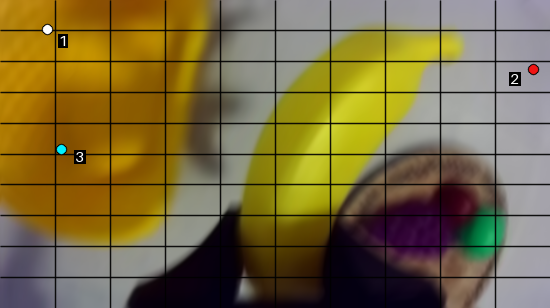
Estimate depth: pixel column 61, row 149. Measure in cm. 27.5 centimetres
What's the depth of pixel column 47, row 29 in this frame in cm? 23.7 centimetres
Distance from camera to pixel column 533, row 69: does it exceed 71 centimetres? No
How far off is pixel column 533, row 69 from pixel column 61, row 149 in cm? 66.5 centimetres
